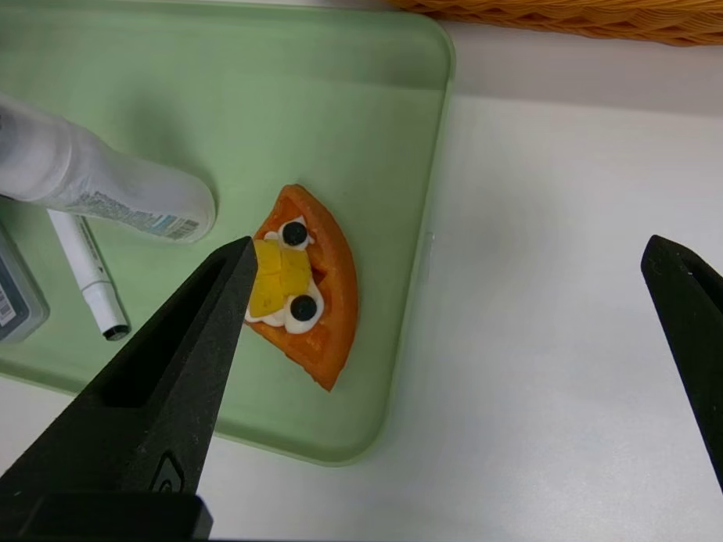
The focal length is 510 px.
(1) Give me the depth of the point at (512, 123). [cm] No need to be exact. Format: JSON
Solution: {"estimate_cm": 29}
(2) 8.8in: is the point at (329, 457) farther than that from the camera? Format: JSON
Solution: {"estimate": true}
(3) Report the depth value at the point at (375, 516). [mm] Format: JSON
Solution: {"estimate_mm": 285}
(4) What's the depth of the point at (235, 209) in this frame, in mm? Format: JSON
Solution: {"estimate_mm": 333}
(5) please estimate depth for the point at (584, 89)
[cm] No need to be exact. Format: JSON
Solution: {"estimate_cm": 28}
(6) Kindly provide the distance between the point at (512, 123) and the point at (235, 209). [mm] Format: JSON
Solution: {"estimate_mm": 180}
